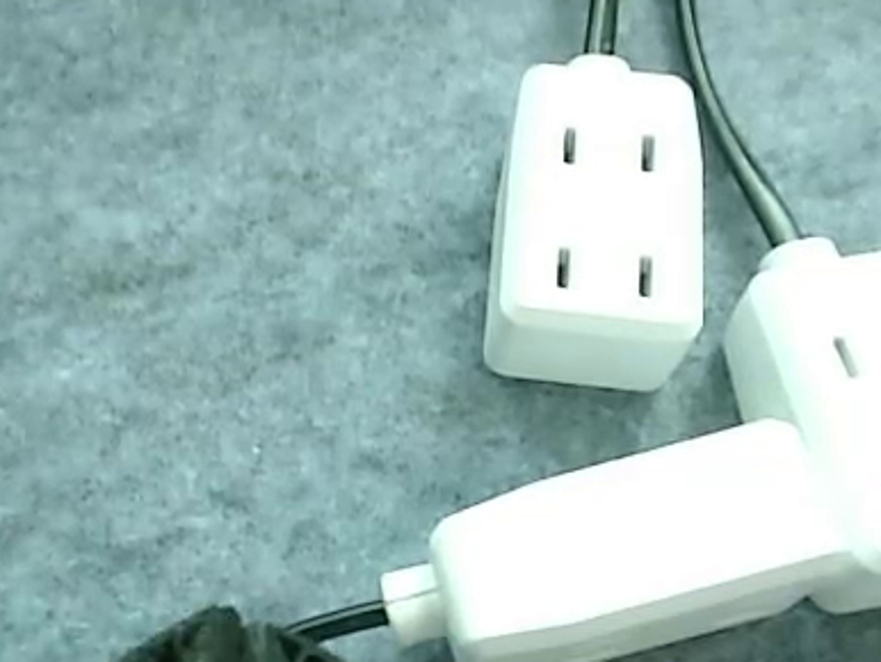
object length the white plug near [599, 215] (metres) ... 0.05
gripper opening for the white plug near [599, 215] (metres) ... 0.03
